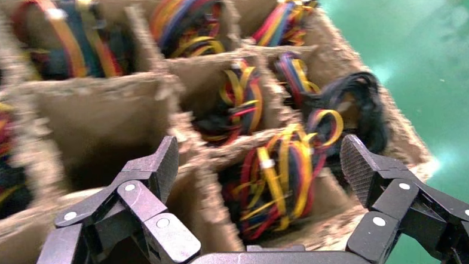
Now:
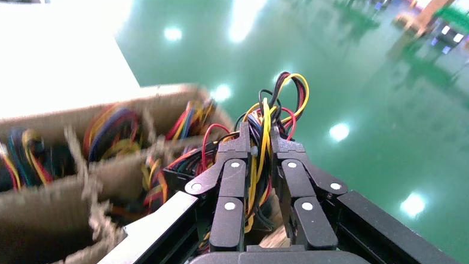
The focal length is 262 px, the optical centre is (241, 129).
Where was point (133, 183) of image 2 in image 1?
[210, 93]
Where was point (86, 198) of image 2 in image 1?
[163, 103]
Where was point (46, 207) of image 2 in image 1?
[115, 106]
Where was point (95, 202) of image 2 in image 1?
[174, 109]
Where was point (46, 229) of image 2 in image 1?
[109, 136]
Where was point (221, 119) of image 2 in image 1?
[324, 27]
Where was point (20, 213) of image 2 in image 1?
[82, 110]
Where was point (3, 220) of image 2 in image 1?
[64, 115]
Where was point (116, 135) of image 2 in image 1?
[192, 27]
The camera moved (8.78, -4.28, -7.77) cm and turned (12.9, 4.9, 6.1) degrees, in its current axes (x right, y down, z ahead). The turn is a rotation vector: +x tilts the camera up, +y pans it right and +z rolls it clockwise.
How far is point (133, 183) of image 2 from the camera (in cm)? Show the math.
Same point in image 1: (210, 93)
Lens distortion: small
Without the rotation = (210, 93) rotated by (-12.9, -4.9, -6.1) degrees = (187, 157)
Parallax in x = 187 - 133 = 54 px
Pixels from centre = 187 - 241 = -54 px
Depth = (focal length * move right - pixels from centre * move ahead) / parallax = (262 * 8.78 - (-54) * (-7.77)) / 54 = (2300.36 - 419.58) / 54 = 1880.78 / 54 = 34.8 cm
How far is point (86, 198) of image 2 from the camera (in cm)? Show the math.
Same point in image 1: (163, 103)
Lens distortion: small
Without the rotation = (163, 103) rotated by (-12.9, -4.9, -6.1) degrees = (138, 172)
Parallax in x = 138 - 86 = 52 px
Pixels from centre = 138 - 241 = -103 px
Depth = (focal length * move right - pixels from centre * move ahead) / parallax = (262 * 8.78 - (-103) * (-7.77)) / 52 = (2300.36 - 800.31) / 52 = 1500.05 / 52 = 28.8 cm
